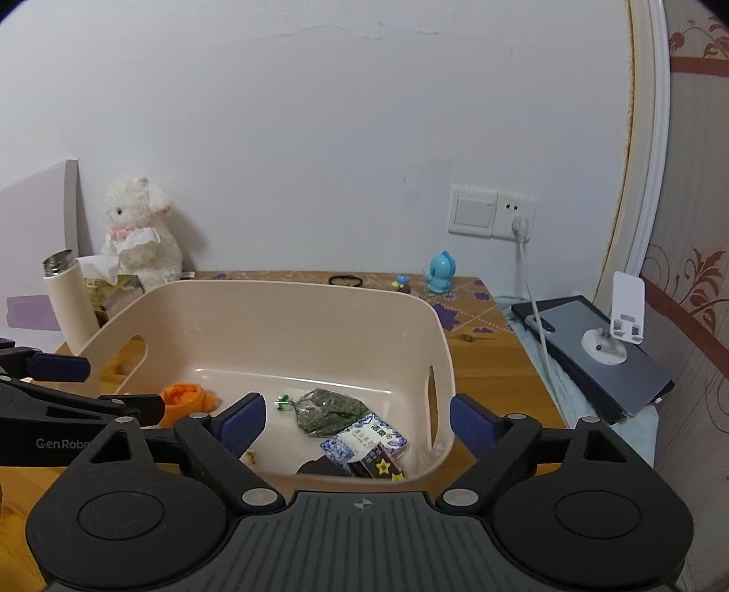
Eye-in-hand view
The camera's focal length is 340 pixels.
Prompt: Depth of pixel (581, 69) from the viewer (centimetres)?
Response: 41.1 cm.

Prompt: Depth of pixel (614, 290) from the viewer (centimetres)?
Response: 44.3 cm.

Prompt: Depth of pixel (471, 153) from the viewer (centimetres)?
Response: 52.6 cm.

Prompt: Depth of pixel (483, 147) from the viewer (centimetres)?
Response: 51.8 cm.

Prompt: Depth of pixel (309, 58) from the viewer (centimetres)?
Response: 43.6 cm.

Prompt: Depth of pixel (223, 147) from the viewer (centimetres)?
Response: 51.3 cm.

